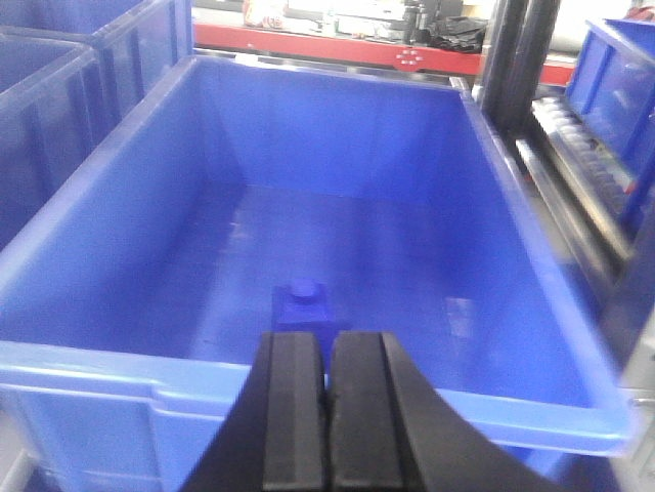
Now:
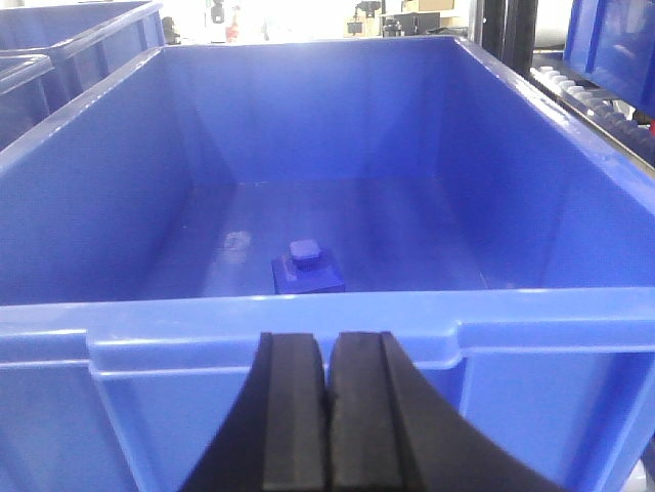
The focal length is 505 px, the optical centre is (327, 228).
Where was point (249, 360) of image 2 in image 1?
hidden
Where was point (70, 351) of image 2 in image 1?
[133, 391]
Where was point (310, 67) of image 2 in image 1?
[328, 96]
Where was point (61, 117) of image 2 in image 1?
[113, 143]
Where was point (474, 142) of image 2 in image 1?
[459, 198]
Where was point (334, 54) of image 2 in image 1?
[351, 88]
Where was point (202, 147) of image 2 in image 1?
[220, 149]
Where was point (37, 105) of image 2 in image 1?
[77, 93]
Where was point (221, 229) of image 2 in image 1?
[229, 231]
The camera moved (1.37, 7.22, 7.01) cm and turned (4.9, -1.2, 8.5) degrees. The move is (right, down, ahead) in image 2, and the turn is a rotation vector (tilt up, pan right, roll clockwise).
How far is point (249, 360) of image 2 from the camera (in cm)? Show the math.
In image 1: hidden, so can't triangulate
Estimated depth: about 16.9 cm
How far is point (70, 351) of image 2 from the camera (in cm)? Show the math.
In image 1: (133, 391)
Lens distortion: small
Corrected for the turn = (133, 391) rotated by (-4.9, 1.2, -8.5) degrees = (169, 466)
Shift in y = 466 - 351 = 115 px
Pixels from centre = 466 - 228 = 238 px
Depth = (focal length * move down - pixels from centre * move ahead) / shift = (505 * 7.22 - 238 * 7.01) / 115 = (3646.1 - 1668.38) / 115 = 1977.72 / 115 = 17.2 cm
